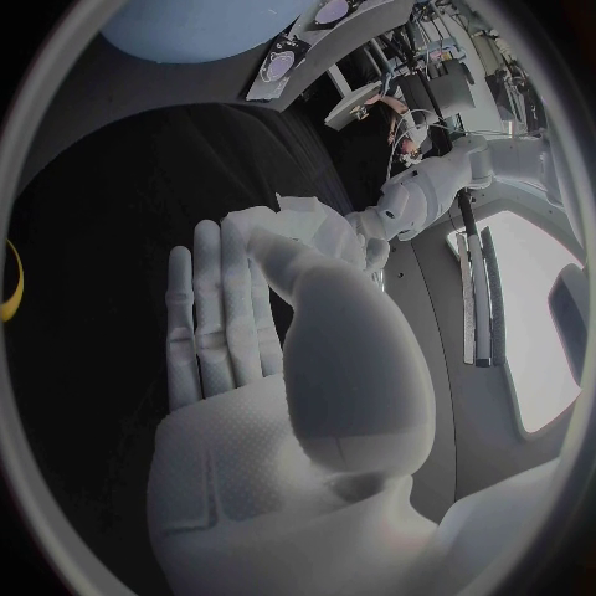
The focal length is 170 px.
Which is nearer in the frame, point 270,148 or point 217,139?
point 217,139

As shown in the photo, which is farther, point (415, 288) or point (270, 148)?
point (415, 288)

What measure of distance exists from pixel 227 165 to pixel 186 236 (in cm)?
36.6

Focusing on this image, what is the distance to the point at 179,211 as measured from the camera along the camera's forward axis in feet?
1.456

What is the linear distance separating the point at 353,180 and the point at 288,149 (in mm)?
1617

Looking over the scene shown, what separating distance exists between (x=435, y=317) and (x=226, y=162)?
1.863 metres

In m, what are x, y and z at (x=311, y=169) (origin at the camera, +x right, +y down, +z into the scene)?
(0.168, -0.954, 1.381)

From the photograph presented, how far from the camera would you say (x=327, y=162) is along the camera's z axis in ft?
6.275

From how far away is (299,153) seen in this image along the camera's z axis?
127.5cm

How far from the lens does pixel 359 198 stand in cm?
241.7

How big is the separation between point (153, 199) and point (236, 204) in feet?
1.106

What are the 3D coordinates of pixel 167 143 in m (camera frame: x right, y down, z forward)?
(-0.464, -0.455, 0.410)

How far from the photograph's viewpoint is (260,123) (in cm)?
89.7

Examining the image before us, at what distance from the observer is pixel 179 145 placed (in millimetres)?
451

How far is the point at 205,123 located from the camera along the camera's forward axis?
21.78 inches

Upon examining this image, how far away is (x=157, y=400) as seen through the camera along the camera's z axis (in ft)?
1.035

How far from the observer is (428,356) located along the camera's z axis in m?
1.101

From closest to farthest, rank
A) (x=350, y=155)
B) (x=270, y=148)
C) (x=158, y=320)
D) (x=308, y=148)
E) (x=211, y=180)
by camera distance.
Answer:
(x=158, y=320) < (x=211, y=180) < (x=270, y=148) < (x=308, y=148) < (x=350, y=155)

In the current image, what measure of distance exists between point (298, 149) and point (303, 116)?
93.3cm

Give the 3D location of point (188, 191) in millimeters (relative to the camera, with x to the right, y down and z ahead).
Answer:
(-366, -296, 473)

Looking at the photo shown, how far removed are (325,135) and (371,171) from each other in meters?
0.819

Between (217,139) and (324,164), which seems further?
(324,164)

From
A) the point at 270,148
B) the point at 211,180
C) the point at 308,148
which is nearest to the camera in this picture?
the point at 211,180
